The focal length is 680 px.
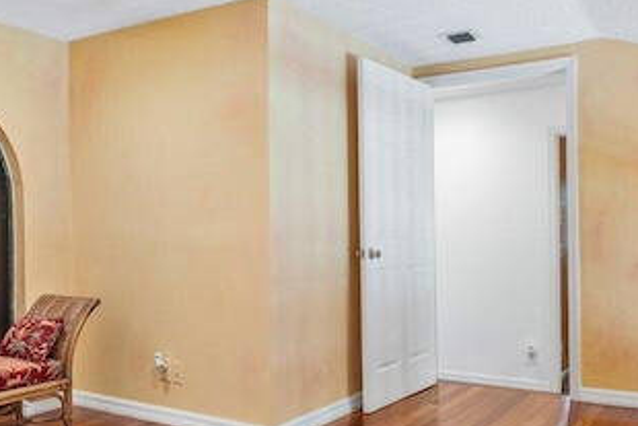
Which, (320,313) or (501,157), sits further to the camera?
(501,157)

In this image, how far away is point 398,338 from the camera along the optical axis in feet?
14.2

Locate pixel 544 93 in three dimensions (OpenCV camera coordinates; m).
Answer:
(1.62, -0.85, 4.97)

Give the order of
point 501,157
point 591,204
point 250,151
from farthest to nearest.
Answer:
point 501,157 → point 591,204 → point 250,151

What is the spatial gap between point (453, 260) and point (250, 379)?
7.66 feet

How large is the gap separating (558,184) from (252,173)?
8.08ft

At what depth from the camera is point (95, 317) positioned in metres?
4.28

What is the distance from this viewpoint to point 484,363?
16.6 feet

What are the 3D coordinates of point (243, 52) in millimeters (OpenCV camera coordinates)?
(-398, -841, 3675)

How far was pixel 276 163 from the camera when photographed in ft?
11.8

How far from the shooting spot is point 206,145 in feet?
12.5

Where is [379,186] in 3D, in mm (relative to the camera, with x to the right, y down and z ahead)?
(377, -156, 4219)

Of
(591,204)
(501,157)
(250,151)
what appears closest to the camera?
(250,151)

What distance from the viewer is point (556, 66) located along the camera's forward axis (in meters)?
4.43

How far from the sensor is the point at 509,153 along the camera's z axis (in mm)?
5089

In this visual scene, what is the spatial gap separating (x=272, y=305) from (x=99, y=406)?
153 centimetres

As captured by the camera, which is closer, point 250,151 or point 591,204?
point 250,151

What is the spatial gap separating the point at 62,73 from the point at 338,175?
1.93 meters

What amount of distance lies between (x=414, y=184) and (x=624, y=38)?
153 centimetres

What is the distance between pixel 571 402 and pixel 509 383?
657mm

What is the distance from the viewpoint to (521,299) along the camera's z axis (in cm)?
498

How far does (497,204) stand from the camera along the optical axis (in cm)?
511
